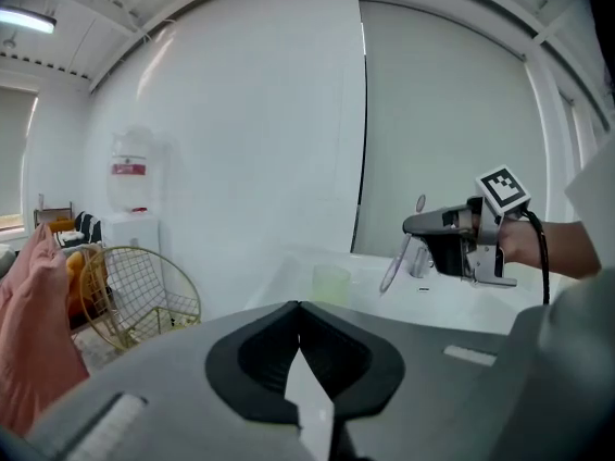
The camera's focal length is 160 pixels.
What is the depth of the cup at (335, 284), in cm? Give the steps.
True span ≈ 7.6 cm
Opposite edges: (312, 281), (349, 287)
Span in the image = √((349 − 312)² + (287 − 281)²) = 37 px
Depth = focal length × true span ÷ span in the image = 160 × 7.6 ÷ 37 = 32.9 cm
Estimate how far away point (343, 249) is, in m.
0.61
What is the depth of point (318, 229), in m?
0.62
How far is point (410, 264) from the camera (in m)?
0.56
